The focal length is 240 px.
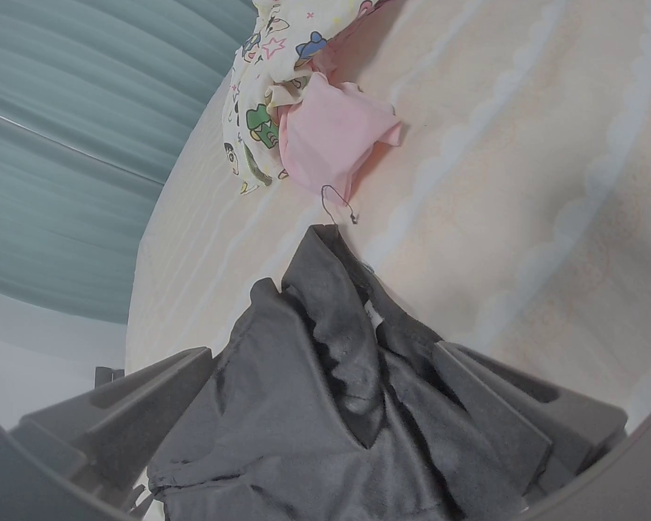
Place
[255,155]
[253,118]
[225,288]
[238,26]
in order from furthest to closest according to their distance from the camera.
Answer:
[238,26] → [225,288] → [255,155] → [253,118]

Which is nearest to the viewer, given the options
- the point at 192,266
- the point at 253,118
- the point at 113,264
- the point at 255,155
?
the point at 253,118

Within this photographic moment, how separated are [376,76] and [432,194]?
0.14m

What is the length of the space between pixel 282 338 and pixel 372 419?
0.08 m

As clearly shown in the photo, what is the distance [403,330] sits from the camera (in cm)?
12.6

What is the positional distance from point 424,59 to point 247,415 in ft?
1.07

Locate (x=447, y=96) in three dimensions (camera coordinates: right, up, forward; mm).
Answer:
(86, 109, 133)

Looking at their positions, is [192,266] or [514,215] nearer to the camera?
[514,215]

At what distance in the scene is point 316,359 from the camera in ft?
0.47

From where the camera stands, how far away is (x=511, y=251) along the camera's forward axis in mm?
100

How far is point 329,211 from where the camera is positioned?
192 millimetres

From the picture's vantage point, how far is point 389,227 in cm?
15.0

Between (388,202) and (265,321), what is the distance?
0.13 meters

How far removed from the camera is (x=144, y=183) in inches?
51.01

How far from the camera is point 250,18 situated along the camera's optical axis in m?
0.91

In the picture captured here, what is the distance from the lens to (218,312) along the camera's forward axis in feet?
0.93

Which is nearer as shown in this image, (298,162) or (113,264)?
(298,162)

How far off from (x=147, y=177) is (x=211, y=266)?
1.46 metres

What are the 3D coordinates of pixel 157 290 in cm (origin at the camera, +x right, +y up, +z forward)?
(-43.4, -8.9, 55.4)

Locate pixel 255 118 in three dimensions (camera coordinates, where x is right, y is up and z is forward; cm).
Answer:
(-6.6, 13.1, 19.7)

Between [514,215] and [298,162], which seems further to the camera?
[298,162]

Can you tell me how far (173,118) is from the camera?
3.673 ft

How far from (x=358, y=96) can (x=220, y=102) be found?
2.434 ft
